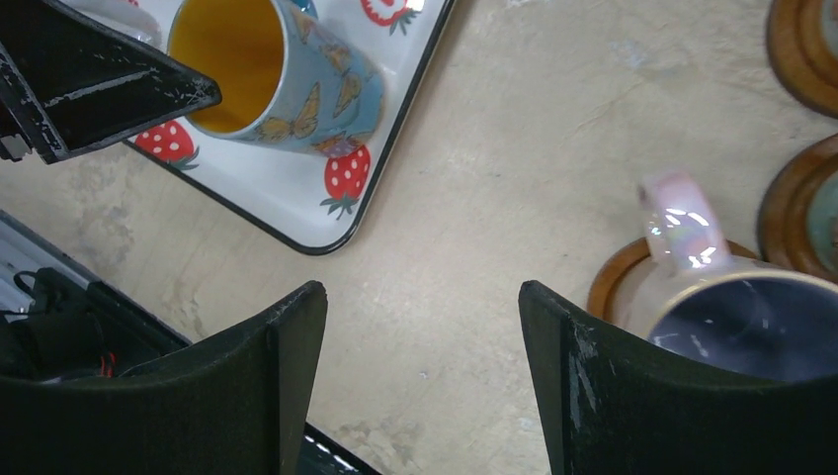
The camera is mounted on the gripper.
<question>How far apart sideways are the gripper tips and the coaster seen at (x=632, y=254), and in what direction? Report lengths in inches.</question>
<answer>right by 5.1</answer>
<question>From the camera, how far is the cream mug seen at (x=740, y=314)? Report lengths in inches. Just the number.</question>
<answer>9.5</answer>
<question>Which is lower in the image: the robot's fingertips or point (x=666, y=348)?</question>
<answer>Point (x=666, y=348).</answer>
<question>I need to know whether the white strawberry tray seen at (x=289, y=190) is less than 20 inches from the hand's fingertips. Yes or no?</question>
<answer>Yes.</answer>
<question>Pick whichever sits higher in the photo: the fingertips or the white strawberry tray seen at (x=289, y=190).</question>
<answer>The white strawberry tray seen at (x=289, y=190).</answer>
